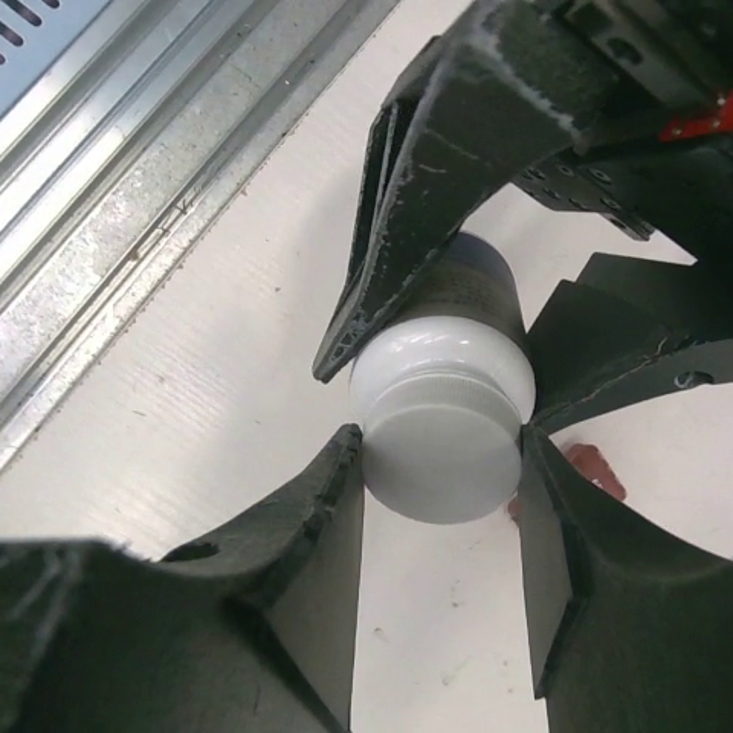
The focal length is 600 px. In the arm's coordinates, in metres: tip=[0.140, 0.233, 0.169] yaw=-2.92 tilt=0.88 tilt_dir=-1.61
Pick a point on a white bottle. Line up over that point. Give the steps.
White bottle: at (443, 390)
Going straight down, the gripper lands at: (445, 441)
Error right in the picture ≈ -0.005 m
Error up in the picture ≈ 0.014 m
Picture right, in the arm's axes = (cos(yaw), sin(yaw)) = (cos(-2.92), sin(-2.92)) = (-0.976, -0.220)
Picture up, in the arm's axes = (-sin(yaw), cos(yaw)) = (0.220, -0.976)
Move = error right · picture right + error up · picture up = -0.005 · (-0.976, -0.220) + 0.014 · (0.220, -0.976) = (0.008, -0.013) m
Goal = tip + move = (0.140, 0.233) + (0.008, -0.013) = (0.148, 0.220) m
Length of the move = √(0.008² + (-0.013)²) = 0.015 m
Lined up before the move (within 0.02 m)? 0.015 < 0.02, so yes
